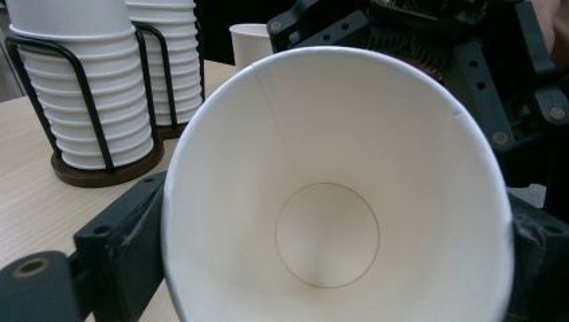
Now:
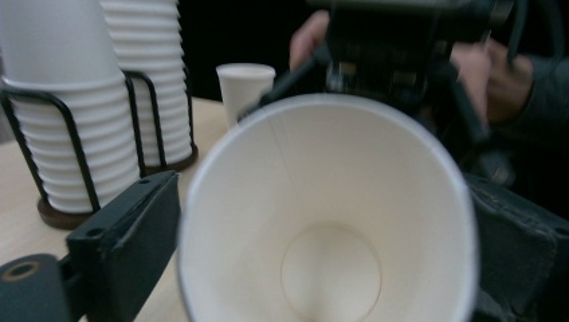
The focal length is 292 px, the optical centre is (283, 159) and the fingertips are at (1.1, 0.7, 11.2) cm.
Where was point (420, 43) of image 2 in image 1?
out of view
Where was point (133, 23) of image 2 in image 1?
out of view
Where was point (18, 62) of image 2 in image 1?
[23, 8]
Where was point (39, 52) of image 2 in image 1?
out of view
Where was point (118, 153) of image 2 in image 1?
[130, 111]
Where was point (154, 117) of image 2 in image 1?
[166, 75]
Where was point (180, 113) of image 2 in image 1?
[192, 72]
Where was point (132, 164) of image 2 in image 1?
[144, 123]
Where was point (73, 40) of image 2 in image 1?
out of view
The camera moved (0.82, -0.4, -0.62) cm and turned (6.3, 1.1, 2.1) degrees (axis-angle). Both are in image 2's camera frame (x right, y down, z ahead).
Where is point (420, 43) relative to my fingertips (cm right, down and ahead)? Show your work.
In image 1: out of view, so can't triangulate
Depth by eye ≈ 12.1 cm
Right of the camera ≈ 5.8 cm
Down from the camera ≈ -4.9 cm
Offset = (right, down, depth) - fingertips = (5.8, -4.9, 12.1) - (1.1, 0.7, 11.2) = (4.7, -5.6, 0.9) cm
Between the fingers? no
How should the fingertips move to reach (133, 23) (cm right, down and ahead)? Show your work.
In image 1: out of view, so can't triangulate
Depth by eye ≈ 26.2 cm
Right of the camera ≈ -13.6 cm
Down from the camera ≈ -12.4 cm
Offset = (right, down, depth) - fingertips = (-13.6, -12.4, 26.2) - (1.1, 0.7, 11.2) = (-14.7, -13.1, 15.0) cm
Between the fingers? no
